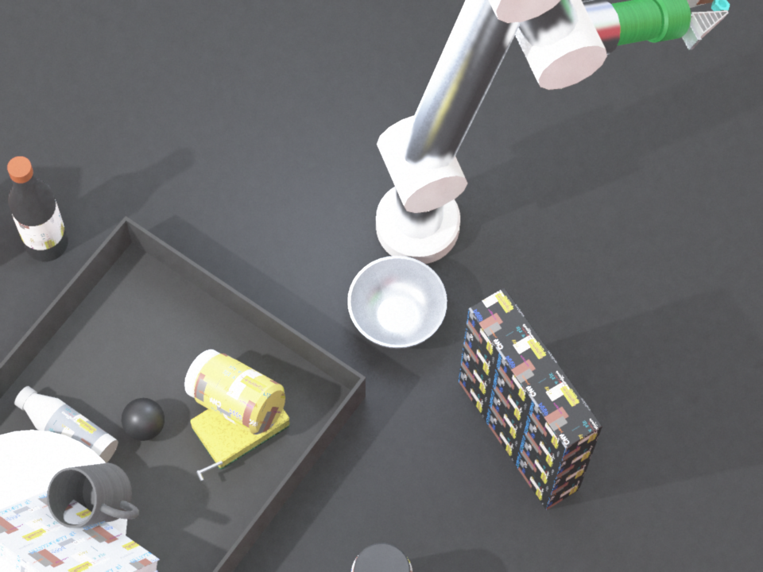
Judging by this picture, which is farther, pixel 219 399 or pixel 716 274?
pixel 716 274

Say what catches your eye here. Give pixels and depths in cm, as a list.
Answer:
- jar [235, 392]: 244.0 cm

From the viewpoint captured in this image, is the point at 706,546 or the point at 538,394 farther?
the point at 706,546

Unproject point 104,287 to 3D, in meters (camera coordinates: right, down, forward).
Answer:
(-0.380, 0.002, 2.597)

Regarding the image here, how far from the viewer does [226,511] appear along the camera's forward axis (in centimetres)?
247.3

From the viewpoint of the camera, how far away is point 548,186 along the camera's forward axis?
105.09 inches

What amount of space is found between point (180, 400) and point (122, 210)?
0.973 ft

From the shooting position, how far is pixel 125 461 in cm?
249.9

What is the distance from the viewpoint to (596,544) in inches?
97.03

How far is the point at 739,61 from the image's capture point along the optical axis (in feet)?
9.03

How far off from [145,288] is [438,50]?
55.7cm

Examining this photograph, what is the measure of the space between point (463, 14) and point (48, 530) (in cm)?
81.1

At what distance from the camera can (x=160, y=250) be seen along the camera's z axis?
2.57 m

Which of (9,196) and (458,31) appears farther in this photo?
(9,196)

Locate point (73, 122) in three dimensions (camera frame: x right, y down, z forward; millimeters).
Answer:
(-440, -233, 2700)

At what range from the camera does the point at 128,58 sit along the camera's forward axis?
2743 millimetres

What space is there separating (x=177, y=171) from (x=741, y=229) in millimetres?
797

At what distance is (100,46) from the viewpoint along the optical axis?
2750mm
